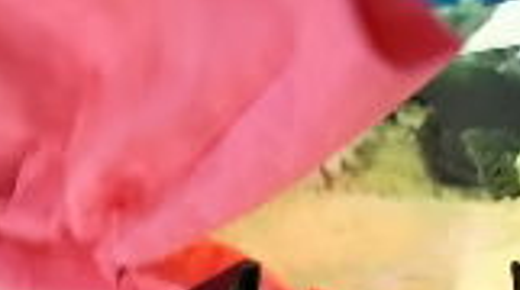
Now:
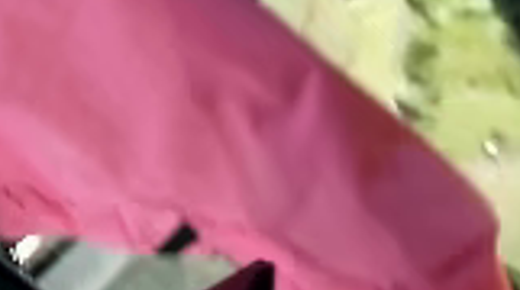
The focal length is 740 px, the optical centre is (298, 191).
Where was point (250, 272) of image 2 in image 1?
on the gripper
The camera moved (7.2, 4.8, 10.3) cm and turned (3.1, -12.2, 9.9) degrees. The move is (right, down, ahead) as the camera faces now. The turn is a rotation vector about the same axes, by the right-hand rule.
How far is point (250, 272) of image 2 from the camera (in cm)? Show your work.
In image 1: it moves with the camera, so can't triangulate
Depth by eye ≈ 15.9 cm
